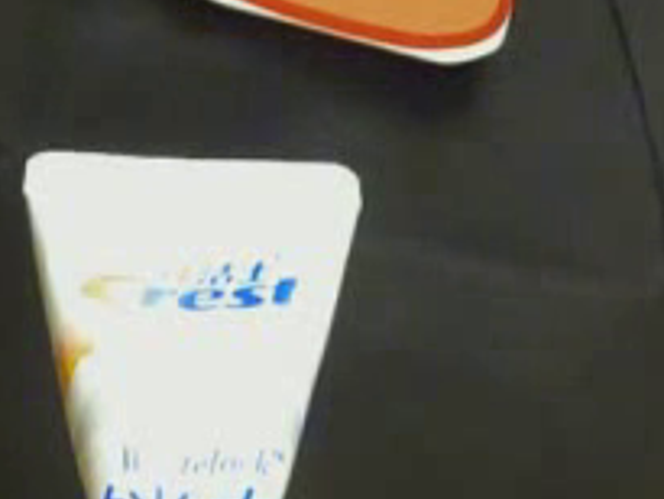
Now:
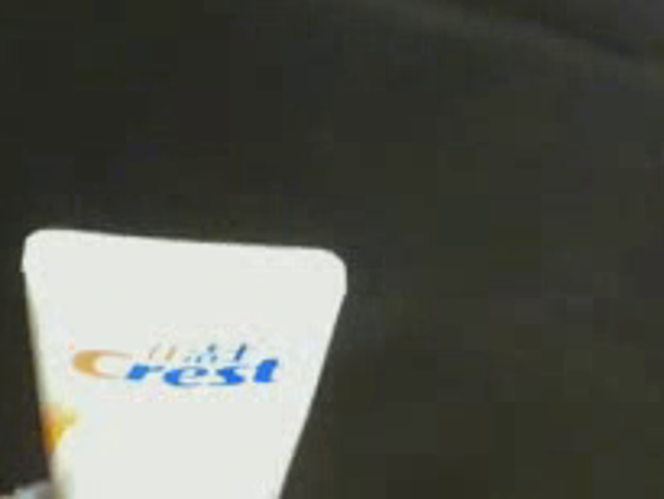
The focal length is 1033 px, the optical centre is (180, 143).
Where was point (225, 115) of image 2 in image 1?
hidden
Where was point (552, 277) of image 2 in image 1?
[465, 458]
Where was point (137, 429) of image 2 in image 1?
moved
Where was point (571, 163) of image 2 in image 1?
[485, 361]
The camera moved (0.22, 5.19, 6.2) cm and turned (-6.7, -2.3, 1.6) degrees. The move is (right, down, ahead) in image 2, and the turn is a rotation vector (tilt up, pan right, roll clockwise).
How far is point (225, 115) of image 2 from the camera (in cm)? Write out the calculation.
In image 1: hidden, so can't triangulate
Estimated depth: about 39.1 cm
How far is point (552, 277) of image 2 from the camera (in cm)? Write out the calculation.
In image 1: (465, 458)
Lens distortion: too large to triangulate
Estimated depth: about 44.5 cm
